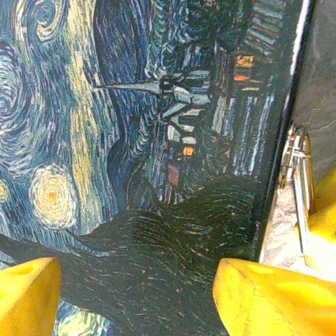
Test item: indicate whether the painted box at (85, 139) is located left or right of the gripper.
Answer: left
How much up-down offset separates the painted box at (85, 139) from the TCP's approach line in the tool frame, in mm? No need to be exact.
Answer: up: 32
